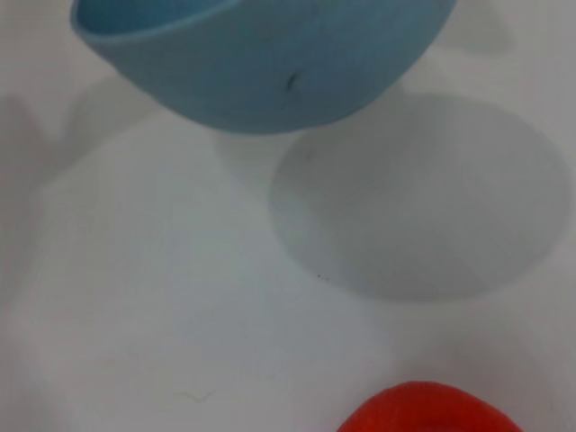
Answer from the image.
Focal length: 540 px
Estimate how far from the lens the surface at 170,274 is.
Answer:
around 27.0 centimeters
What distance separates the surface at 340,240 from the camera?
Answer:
around 26.8 centimeters
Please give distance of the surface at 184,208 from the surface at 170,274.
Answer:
around 4.2 centimeters
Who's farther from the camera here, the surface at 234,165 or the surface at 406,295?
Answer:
the surface at 234,165
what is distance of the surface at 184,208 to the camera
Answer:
around 29.7 centimeters
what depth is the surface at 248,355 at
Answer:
around 23.7 centimeters
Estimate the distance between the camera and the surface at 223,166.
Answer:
around 31.3 centimeters
